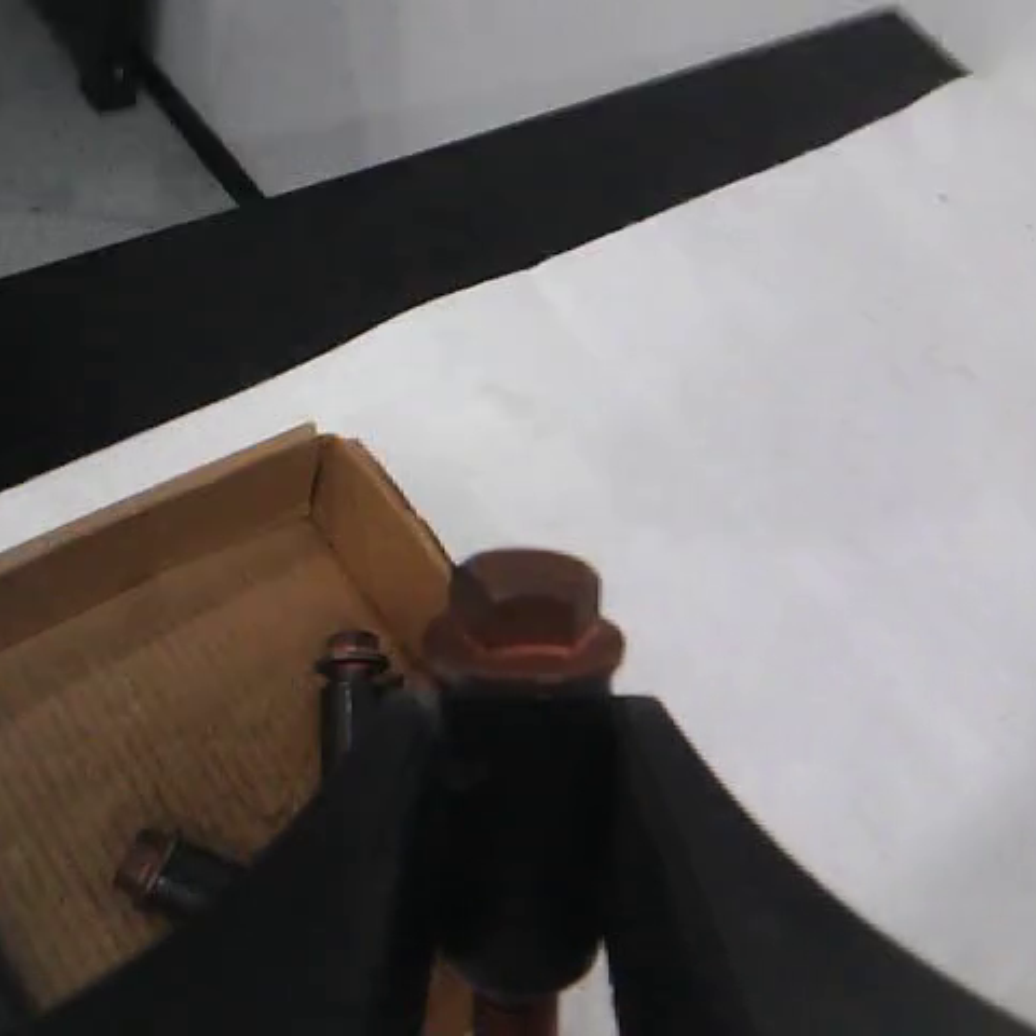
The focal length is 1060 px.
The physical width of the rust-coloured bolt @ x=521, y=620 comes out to 16 millimeters.
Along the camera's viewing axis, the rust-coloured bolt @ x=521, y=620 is 102 millimeters out.
